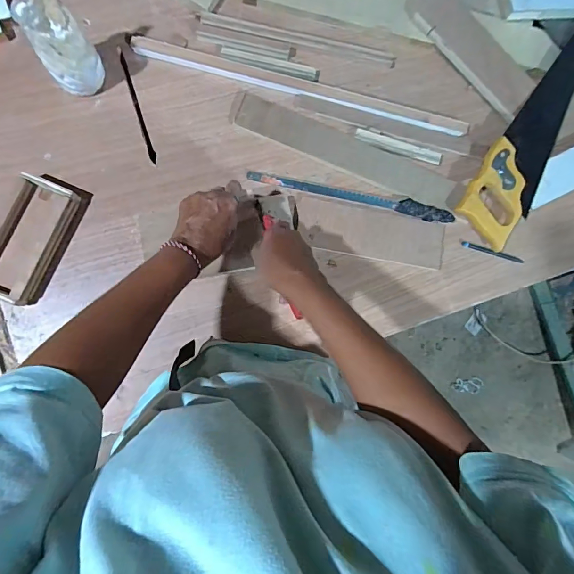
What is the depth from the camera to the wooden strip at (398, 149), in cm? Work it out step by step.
Edge pixels: (354, 133), (441, 160)
Physical size across the view: about 13.8 cm
Apparent size = sqrt((441 - 354)^2 + (160 - 133)^2) = 91 px
Focal length: about 380 px
Depth = focal length * physical size / apparent size = 380 * 13.8 / 91 = 57.6 cm
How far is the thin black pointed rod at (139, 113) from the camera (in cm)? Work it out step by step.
Edge pixels: (120, 47), (156, 166)
Physical size across the view: about 17.9 cm
Apparent size = sqrt((156 - 120)^2 + (166 - 47)^2) = 124 px
Depth = focal length * physical size / apparent size = 380 * 17.9 / 124 = 54.9 cm
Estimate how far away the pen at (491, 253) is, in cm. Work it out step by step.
Edge pixels: (460, 243), (523, 262)
Physical size across the view: about 10.2 cm
Apparent size = sqrt((523 - 460)^2 + (262 - 243)^2) = 66 px
Depth = focal length * physical size / apparent size = 380 * 10.2 / 66 = 58.7 cm
